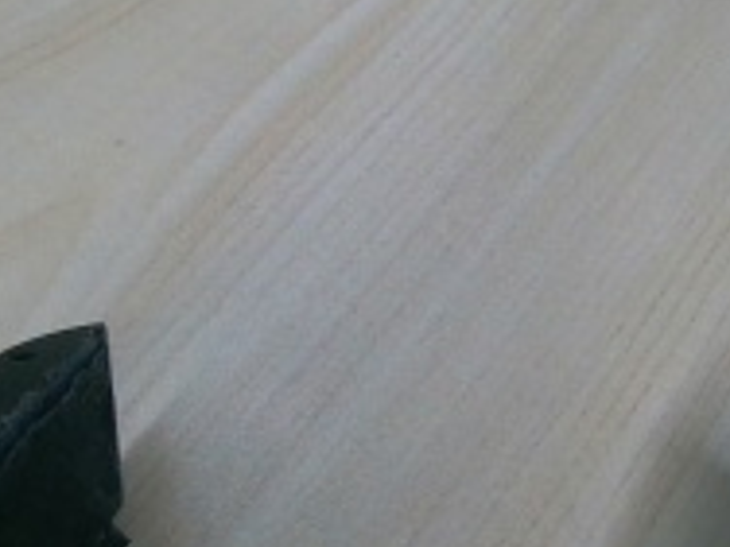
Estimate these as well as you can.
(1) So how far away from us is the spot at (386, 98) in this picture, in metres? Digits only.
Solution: 0.137
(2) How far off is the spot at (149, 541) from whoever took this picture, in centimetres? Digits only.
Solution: 10.1
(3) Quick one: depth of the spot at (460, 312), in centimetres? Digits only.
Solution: 11.7
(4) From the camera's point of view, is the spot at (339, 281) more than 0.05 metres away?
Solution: yes
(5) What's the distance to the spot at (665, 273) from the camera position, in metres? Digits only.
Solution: 0.120
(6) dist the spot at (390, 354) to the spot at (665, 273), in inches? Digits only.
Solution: 1.6
